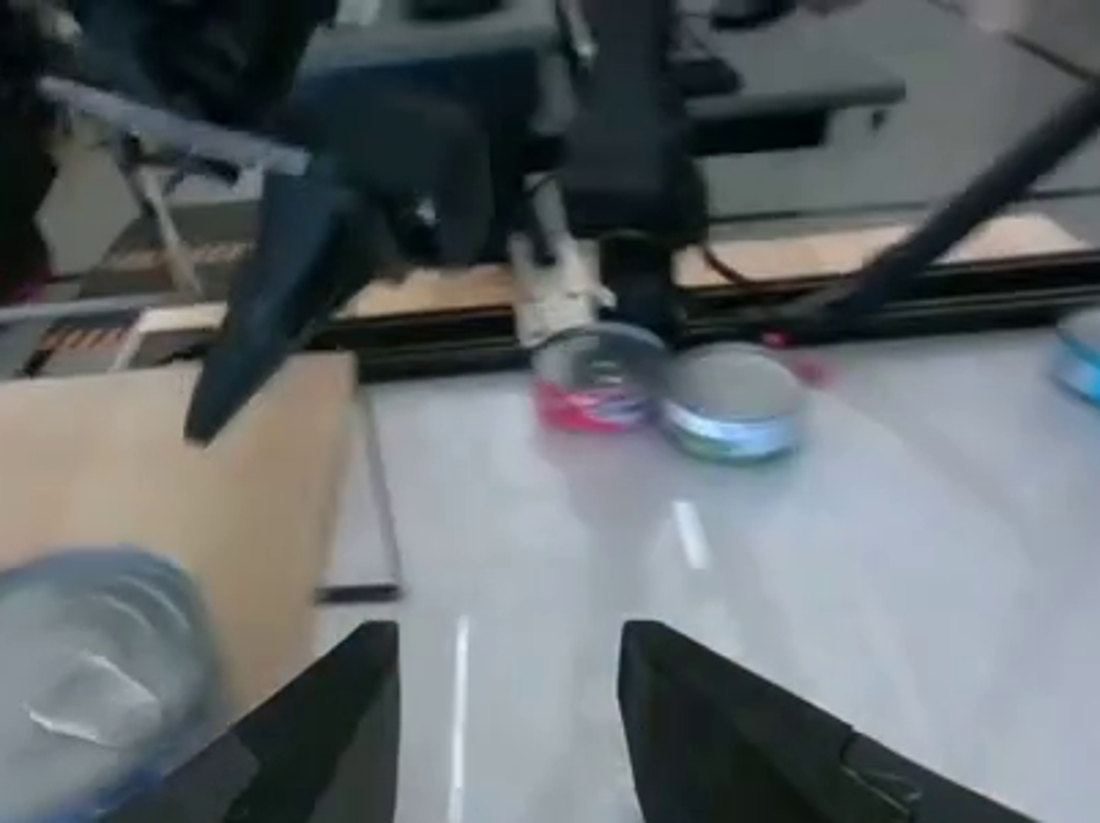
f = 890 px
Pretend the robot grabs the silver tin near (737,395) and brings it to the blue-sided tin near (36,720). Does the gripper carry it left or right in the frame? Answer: left
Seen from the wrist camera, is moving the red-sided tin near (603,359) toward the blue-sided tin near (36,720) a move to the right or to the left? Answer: left
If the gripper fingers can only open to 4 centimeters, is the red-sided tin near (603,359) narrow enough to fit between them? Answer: no
